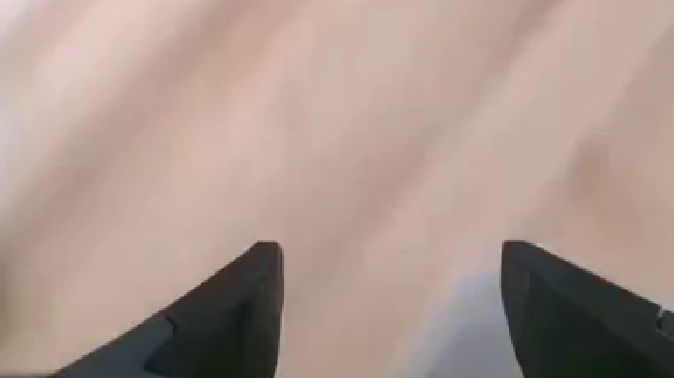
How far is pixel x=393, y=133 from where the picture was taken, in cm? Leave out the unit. 24.7
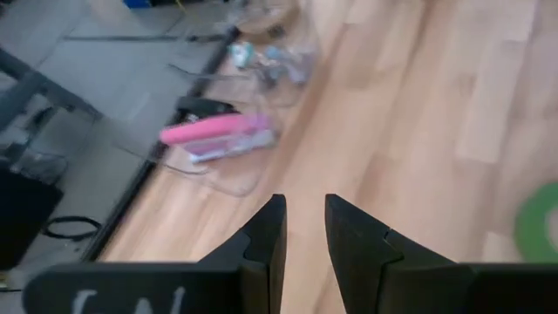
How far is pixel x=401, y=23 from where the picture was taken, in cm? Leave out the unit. 49.2
